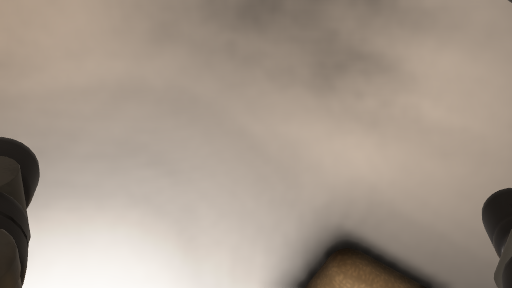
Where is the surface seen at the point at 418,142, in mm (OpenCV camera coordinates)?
(109, -1, 294)

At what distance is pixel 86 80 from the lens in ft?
0.956

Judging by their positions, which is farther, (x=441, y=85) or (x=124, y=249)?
(x=124, y=249)

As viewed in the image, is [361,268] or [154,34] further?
[361,268]

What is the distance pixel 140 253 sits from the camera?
0.339 m

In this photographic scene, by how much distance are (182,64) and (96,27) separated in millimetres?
58

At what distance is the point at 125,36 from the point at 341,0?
0.137 meters

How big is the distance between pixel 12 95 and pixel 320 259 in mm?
248

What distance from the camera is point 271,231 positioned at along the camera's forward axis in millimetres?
326

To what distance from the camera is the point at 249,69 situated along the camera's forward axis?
28.3 cm

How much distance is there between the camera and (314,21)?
27.0 centimetres

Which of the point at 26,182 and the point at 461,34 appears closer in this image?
the point at 26,182

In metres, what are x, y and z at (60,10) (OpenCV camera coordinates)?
(-0.123, -0.084, 0.276)

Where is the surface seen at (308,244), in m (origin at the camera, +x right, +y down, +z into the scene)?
(0.039, 0.075, 0.328)

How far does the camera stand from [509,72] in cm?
27.4

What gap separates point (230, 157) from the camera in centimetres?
30.6

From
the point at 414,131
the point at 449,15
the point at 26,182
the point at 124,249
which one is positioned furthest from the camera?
the point at 124,249

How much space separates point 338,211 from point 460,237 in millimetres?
91

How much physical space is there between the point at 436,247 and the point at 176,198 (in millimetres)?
194

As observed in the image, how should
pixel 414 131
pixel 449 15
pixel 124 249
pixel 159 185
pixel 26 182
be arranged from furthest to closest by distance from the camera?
pixel 124 249 → pixel 159 185 → pixel 414 131 → pixel 449 15 → pixel 26 182

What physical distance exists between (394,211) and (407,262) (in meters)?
0.046

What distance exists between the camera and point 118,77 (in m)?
0.289

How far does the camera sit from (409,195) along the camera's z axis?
1.013ft
